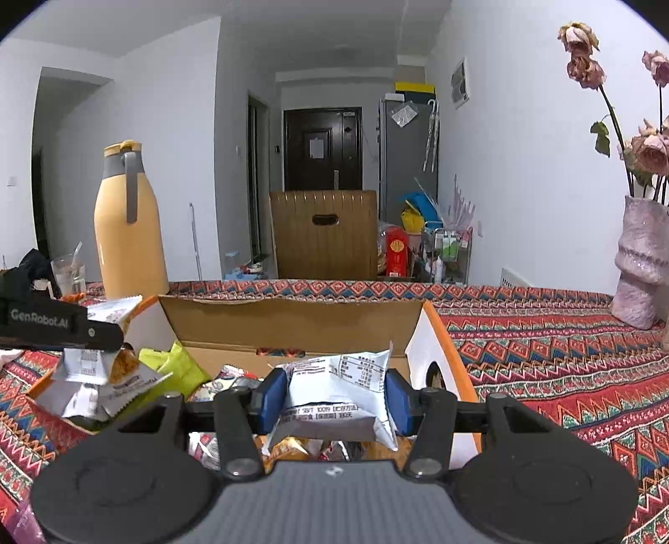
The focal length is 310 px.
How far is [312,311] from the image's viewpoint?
0.33m

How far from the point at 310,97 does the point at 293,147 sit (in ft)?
2.79

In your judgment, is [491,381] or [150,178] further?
[150,178]

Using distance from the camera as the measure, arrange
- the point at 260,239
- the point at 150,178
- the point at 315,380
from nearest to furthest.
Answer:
the point at 315,380
the point at 150,178
the point at 260,239

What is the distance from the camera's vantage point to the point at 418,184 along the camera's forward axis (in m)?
2.71

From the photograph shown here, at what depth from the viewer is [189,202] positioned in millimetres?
2509

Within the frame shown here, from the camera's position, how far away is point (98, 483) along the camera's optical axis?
0.04m

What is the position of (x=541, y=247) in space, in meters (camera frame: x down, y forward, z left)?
(-0.209, 0.996, -0.792)

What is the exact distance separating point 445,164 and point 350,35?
77.79 inches

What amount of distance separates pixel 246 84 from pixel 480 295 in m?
3.48

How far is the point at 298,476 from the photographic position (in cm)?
5.3

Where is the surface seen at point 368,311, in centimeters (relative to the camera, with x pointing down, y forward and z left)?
(1.1, 32.8, -3.4)

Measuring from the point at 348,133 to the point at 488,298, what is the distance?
4.43 metres

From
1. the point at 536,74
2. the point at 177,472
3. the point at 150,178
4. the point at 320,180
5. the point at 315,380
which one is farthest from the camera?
the point at 320,180

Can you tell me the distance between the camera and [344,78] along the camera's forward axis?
3.75 meters

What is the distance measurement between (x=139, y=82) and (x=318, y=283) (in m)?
3.23

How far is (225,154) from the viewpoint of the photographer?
2560mm

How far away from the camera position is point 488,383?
290 millimetres

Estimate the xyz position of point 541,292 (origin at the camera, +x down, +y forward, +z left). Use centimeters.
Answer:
(-1.8, 52.7, -41.2)

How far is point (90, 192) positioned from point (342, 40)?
10.918 ft

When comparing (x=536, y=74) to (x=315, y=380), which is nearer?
(x=315, y=380)

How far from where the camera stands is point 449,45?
67.97 inches

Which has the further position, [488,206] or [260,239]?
[260,239]
